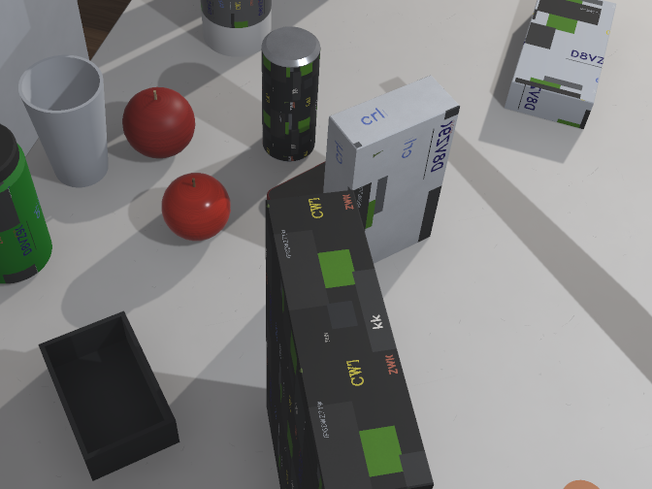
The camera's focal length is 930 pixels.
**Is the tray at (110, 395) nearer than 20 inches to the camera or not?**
no

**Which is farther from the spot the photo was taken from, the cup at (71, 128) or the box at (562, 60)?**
the box

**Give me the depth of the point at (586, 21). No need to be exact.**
40 inches

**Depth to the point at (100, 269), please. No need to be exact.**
33 inches

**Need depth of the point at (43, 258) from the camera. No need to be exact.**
32 inches

